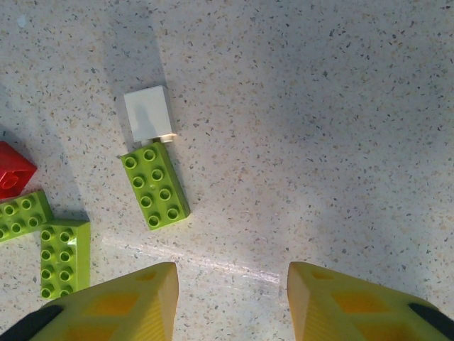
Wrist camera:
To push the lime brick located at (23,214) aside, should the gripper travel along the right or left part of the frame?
left
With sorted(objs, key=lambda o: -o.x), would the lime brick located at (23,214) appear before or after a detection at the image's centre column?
after
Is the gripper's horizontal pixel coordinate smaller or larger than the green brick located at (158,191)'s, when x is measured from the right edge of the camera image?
smaller
